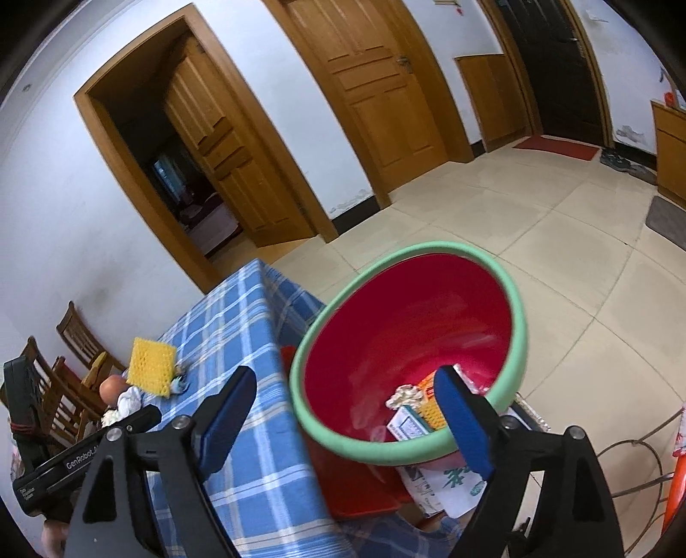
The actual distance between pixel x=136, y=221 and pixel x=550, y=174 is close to 2.65 m.
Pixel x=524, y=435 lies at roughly 0.06 m from the camera.
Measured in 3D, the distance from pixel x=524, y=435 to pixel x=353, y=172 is 1.73 m.
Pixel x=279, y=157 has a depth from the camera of 1.36 m.
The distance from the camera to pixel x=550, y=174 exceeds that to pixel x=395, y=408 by 0.78 m.
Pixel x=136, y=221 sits 1.20 m from the camera.
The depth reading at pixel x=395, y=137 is 1.71 m.
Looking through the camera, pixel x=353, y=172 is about 1.57 m away.
